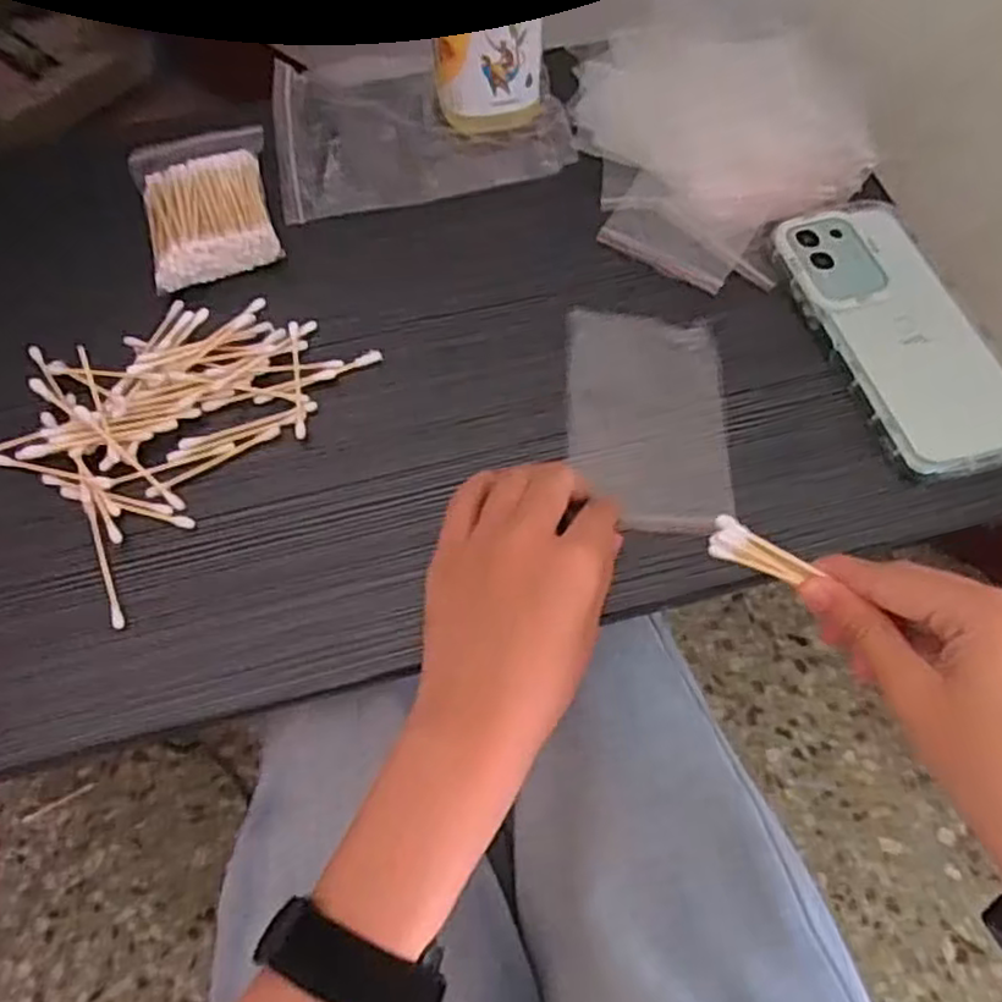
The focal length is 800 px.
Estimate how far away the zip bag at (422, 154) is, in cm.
50.3
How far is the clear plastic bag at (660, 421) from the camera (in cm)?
40.5
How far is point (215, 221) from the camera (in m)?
0.454
